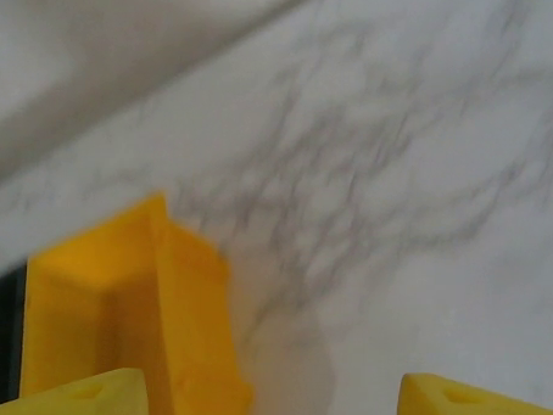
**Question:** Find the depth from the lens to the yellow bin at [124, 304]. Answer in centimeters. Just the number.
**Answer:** 38.1

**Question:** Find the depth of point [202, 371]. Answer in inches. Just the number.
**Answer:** 10.6

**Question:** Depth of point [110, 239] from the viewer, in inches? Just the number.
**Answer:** 12.8

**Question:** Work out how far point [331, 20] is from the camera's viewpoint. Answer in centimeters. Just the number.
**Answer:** 41.1

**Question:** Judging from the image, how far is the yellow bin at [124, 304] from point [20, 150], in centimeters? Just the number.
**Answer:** 26.4

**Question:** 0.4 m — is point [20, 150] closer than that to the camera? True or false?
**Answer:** False

